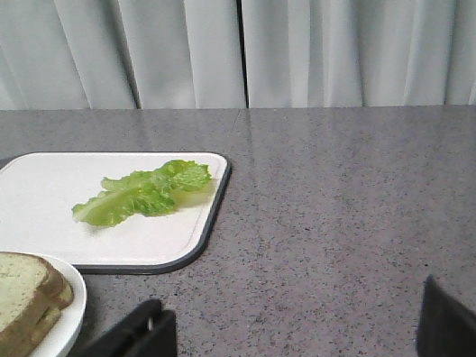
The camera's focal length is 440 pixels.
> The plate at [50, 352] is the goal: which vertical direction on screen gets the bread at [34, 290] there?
Down
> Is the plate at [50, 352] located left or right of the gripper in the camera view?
Left
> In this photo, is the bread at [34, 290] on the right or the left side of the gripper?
Left
